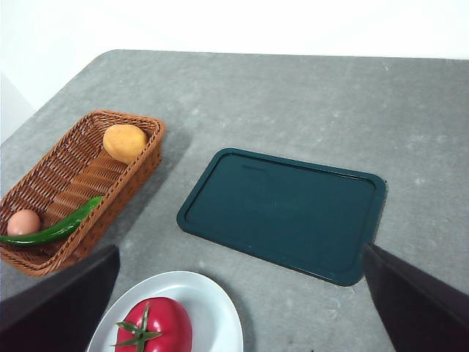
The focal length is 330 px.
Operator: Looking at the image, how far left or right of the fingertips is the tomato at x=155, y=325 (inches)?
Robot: Left 3.4 inches
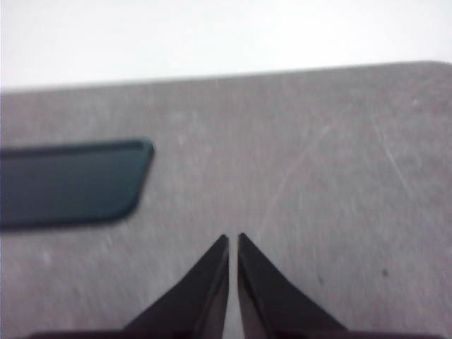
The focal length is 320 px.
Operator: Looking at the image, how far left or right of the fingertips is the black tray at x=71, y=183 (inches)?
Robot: Left 7.5 inches
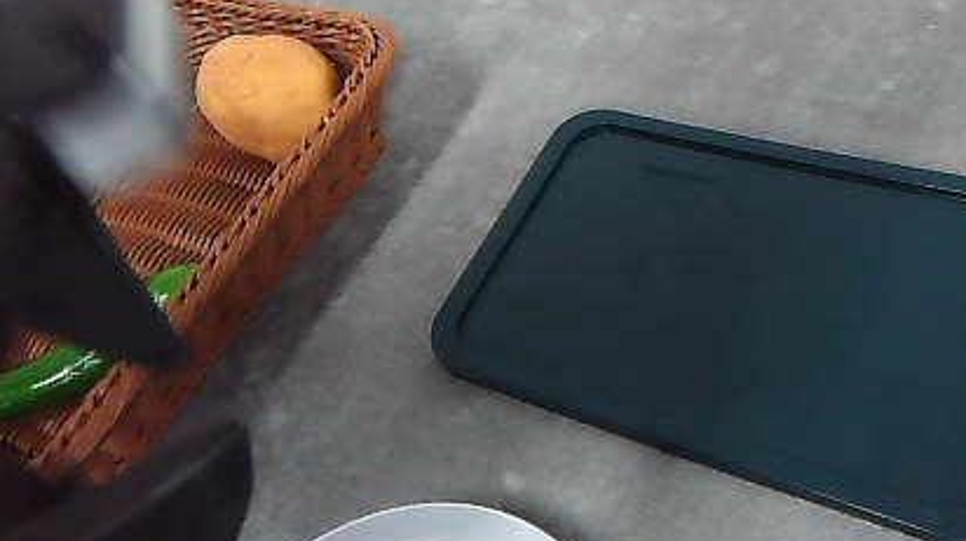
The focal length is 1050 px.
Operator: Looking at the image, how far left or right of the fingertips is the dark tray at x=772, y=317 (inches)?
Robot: Right 2.3 inches
